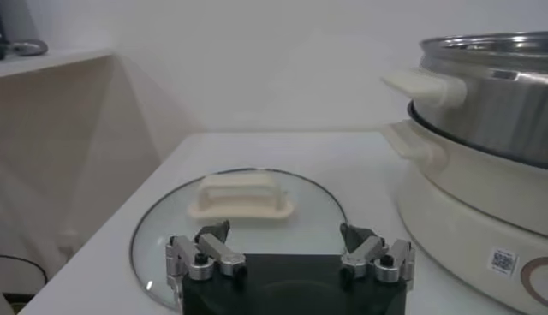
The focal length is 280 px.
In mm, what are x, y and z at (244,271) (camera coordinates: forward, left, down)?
(147, 16, 59)

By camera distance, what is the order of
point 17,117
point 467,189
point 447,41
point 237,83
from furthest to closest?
point 17,117 > point 237,83 > point 447,41 > point 467,189

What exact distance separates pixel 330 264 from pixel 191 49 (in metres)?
0.599

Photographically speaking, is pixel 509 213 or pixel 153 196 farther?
pixel 153 196

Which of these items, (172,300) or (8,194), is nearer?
(172,300)

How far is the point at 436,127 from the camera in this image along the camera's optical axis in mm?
269

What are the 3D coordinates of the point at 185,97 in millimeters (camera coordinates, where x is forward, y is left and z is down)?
(671, 215, -147)

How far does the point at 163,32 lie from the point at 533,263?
0.699 meters

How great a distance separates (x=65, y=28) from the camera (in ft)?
2.068

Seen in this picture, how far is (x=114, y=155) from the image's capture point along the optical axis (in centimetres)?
75.3

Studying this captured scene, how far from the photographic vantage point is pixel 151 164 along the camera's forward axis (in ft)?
2.479

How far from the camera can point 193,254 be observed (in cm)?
15.3

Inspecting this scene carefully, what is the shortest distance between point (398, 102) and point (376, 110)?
2.00 inches

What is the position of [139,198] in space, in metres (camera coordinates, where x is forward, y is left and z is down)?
(0.464, 0.224, 0.065)

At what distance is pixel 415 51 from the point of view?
1.914 feet

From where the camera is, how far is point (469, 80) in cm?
22.2

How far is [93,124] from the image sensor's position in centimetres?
72.1

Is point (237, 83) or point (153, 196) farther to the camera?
point (237, 83)

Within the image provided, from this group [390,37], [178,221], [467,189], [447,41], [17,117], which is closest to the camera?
[467,189]

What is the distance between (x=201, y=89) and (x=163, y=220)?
358mm

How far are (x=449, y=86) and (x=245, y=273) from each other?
21.5 centimetres

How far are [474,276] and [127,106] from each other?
743mm

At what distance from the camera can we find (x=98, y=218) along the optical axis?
849mm
